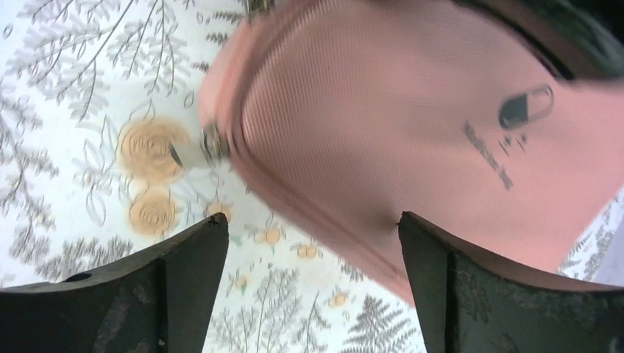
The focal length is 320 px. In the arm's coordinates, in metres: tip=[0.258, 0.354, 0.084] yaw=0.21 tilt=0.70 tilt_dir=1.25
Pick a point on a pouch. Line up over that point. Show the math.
Pouch: pixel (384, 109)
Where the gripper would land: (313, 219)
Offset right in the picture ≈ 0.030 m
Offset up in the picture ≈ 0.050 m
Picture right, in the arm's axes = (cos(yaw), sin(yaw)) = (cos(0.21), sin(0.21)) = (0.978, 0.208)
Picture up, in the arm's axes = (-sin(yaw), cos(yaw)) = (-0.208, 0.978)
Move = offset right * picture right + offset up * picture up = 0.030 * (0.978, 0.208) + 0.050 * (-0.208, 0.978) = (0.019, 0.055) m
Target = tip + move = (0.258, 0.354) + (0.019, 0.055) = (0.277, 0.409) m
Length of the move = sqrt(0.019^2 + 0.055^2) = 0.058 m
Already lined up (within 0.02 m)? 0.058 >= 0.02, so no
